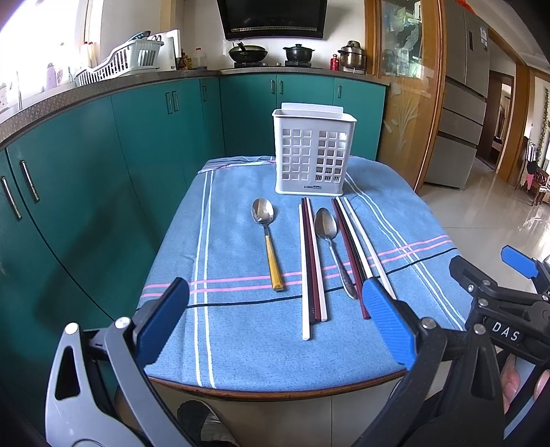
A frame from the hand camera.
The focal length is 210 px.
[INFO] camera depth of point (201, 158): 117.2 centimeters
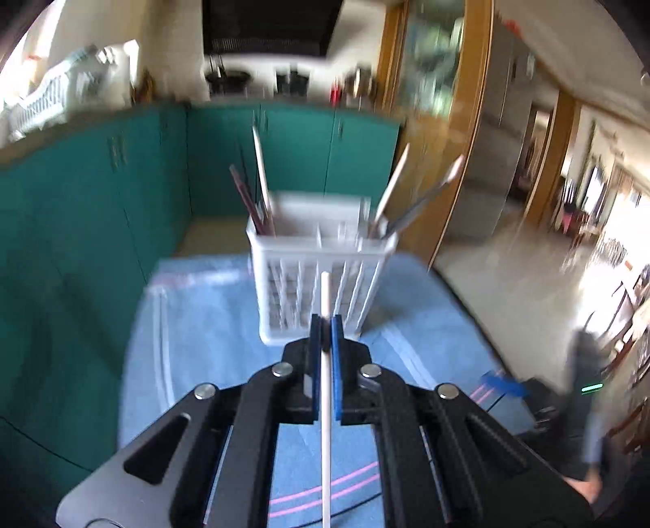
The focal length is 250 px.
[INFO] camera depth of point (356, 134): 134.7 centimeters
